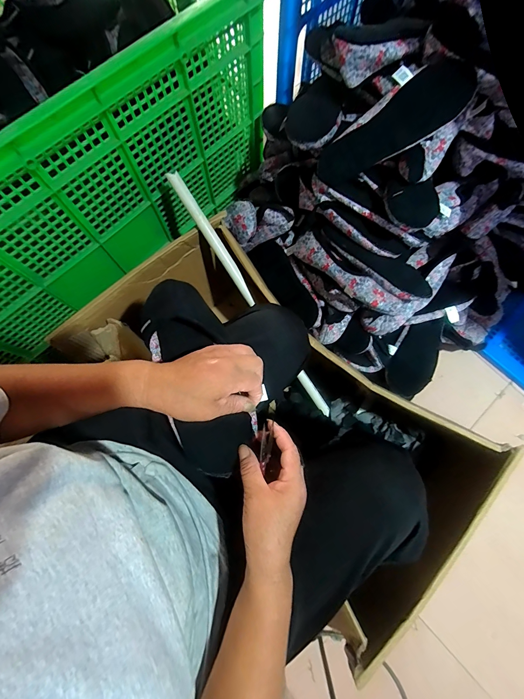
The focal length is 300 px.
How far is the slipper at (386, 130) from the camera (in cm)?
54.2
